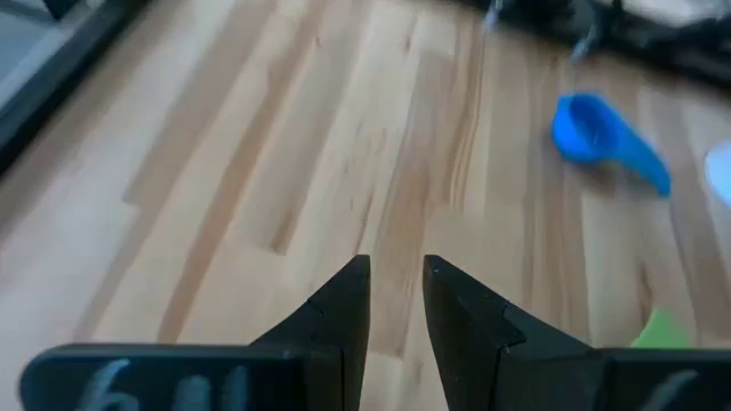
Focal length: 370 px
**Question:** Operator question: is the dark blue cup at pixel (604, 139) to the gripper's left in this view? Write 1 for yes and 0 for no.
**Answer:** 0

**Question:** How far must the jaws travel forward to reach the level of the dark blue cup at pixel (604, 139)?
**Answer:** Looks like 9.2 inches.

